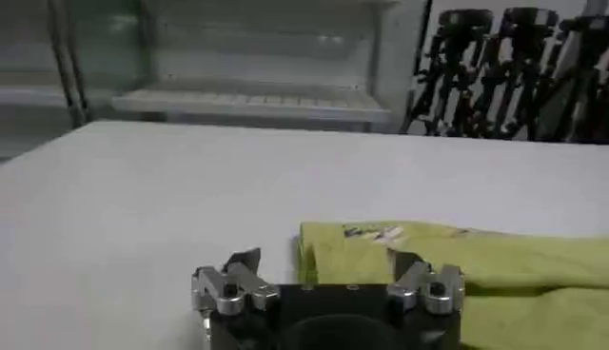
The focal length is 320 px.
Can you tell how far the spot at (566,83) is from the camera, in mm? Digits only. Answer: 1242
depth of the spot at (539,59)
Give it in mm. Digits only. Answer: 1237
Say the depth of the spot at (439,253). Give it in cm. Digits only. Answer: 27.6
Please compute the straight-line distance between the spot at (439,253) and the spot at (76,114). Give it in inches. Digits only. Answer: 40.2
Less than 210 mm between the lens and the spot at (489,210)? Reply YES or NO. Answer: NO
